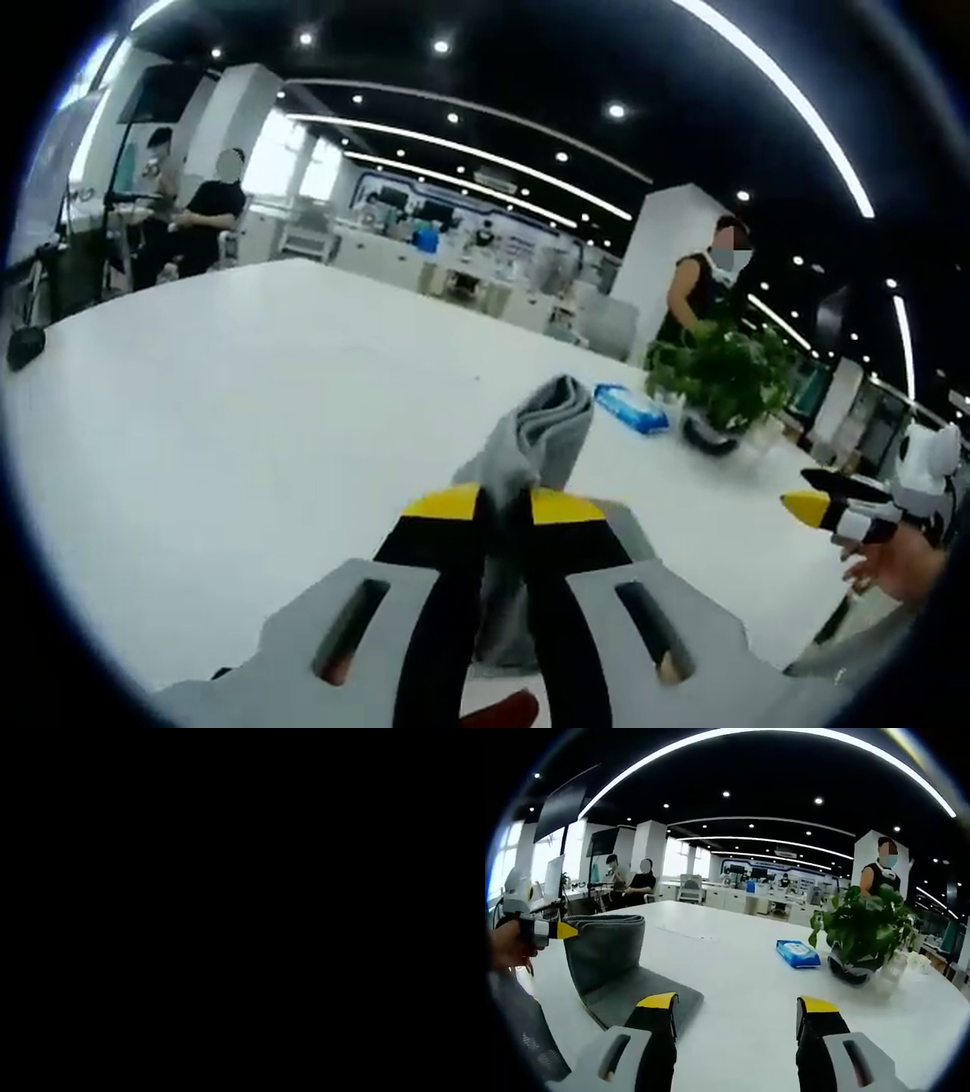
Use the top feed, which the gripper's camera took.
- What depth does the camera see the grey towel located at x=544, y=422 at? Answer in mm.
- 126 mm
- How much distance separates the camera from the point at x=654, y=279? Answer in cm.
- 329.8 cm
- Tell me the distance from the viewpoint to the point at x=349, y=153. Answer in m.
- 5.020 m
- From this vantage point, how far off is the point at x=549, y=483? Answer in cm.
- 12.4 cm
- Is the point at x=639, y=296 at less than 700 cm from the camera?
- yes
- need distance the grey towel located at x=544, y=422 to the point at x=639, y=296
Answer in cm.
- 382.2 cm
